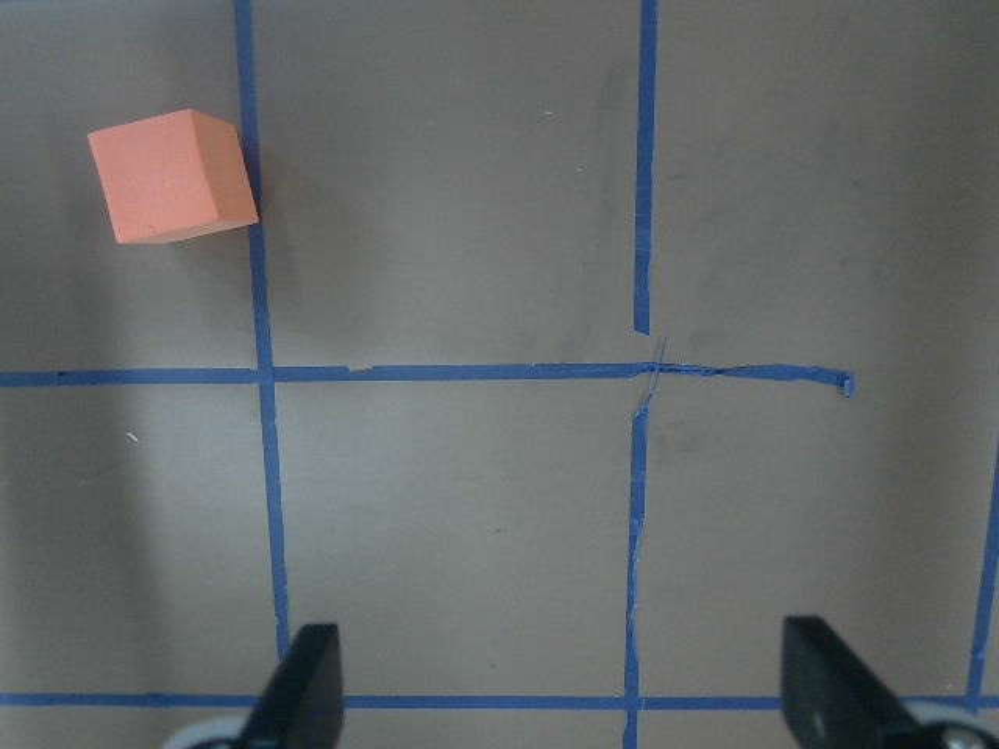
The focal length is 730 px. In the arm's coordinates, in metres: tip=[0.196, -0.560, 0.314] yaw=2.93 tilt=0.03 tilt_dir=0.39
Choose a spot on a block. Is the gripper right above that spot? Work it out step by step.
Block: pixel (172, 170)
Where the gripper would land: (536, 408)
Offset right in the image ≈ -0.195 m
Offset up in the image ≈ 0.144 m
Image right, in the arm's axes = (cos(yaw), sin(yaw)) = (cos(2.93), sin(2.93)) = (-0.978, 0.210)
Image up, in the arm's axes = (-sin(yaw), cos(yaw)) = (-0.210, -0.978)
Move = offset right * image right + offset up * image up = -0.195 * (-0.978, 0.210) + 0.144 * (-0.210, -0.978) = (0.160, -0.182) m
Goal = tip + move = (0.196, -0.560) + (0.160, -0.182) = (0.356, -0.742) m
Distance to move = sqrt(0.160^2 + (-0.182)^2) = 0.242 m
Lined up (within 0.02 m)? 0.242 >= 0.02, so no
